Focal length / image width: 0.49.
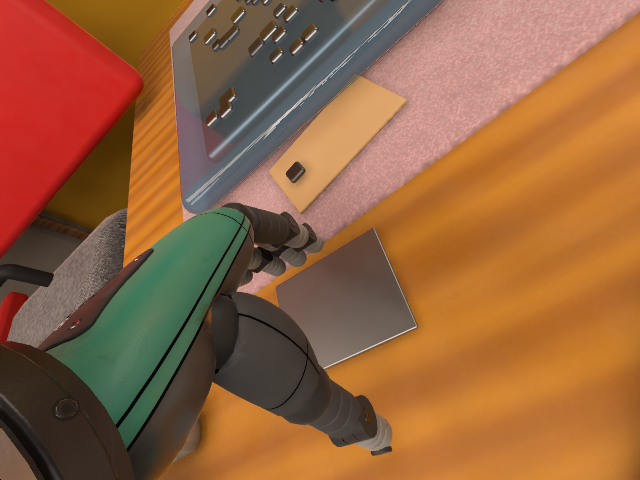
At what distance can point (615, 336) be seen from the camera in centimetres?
14.6

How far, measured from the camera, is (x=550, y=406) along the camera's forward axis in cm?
15.0

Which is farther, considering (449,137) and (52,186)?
(52,186)

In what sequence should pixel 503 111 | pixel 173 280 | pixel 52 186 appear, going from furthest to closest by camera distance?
pixel 52 186 > pixel 503 111 > pixel 173 280

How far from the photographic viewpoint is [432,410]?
0.579ft

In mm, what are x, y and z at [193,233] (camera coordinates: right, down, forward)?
(-43, -2, 110)

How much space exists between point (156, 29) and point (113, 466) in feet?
5.09

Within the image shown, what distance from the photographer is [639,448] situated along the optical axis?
0.426 ft

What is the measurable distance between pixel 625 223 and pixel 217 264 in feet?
0.63

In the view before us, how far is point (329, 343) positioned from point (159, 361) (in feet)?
0.54

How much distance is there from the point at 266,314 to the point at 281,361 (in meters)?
0.01

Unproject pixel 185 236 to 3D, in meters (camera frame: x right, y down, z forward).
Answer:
(-0.045, -0.001, 0.109)

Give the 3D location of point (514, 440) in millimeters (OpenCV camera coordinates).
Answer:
(92, 95, 152)

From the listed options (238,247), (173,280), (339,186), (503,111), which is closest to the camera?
(173,280)

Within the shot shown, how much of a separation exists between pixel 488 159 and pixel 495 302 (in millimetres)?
94

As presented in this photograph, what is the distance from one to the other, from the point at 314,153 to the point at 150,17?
131.4 cm

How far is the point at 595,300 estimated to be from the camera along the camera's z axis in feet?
0.51

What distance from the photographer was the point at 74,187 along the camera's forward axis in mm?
1588

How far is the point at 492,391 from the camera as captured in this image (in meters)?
0.16

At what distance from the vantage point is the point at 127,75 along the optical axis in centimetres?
64.1

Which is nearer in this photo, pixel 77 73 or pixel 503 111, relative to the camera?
pixel 503 111

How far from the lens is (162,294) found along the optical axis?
0.276 feet

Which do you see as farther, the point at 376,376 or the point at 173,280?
the point at 376,376
